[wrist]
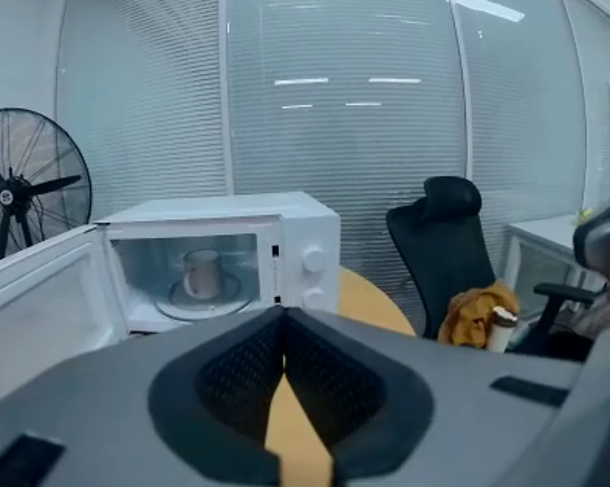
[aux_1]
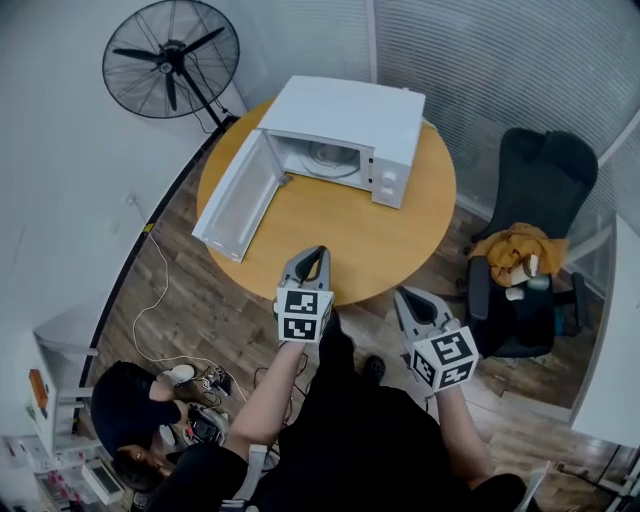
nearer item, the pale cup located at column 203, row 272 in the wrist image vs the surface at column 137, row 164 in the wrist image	The pale cup located at column 203, row 272 in the wrist image
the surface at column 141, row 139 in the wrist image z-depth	33.1 in
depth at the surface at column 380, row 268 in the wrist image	43.8 in
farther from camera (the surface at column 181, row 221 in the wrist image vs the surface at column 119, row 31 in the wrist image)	The surface at column 119, row 31 in the wrist image
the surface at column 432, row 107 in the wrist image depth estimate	33.8 in
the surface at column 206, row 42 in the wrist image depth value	28.0 in
